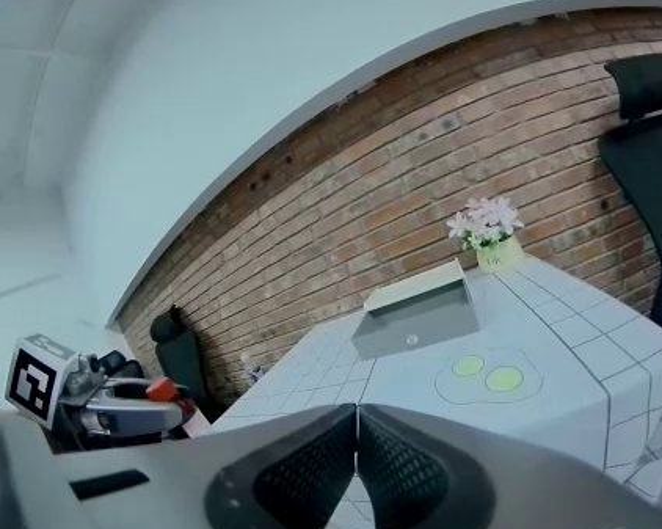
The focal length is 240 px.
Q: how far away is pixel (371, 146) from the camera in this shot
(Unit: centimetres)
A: It's about 74.5 cm away.
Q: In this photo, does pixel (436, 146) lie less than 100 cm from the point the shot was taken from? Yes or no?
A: yes
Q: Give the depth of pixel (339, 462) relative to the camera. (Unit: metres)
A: About 0.076 m from the camera.
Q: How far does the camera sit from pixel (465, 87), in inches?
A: Close to 23.2 in.
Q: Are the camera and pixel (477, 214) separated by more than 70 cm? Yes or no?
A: no
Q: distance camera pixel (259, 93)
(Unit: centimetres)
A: Pixel (259, 93) sits about 71.0 cm away.
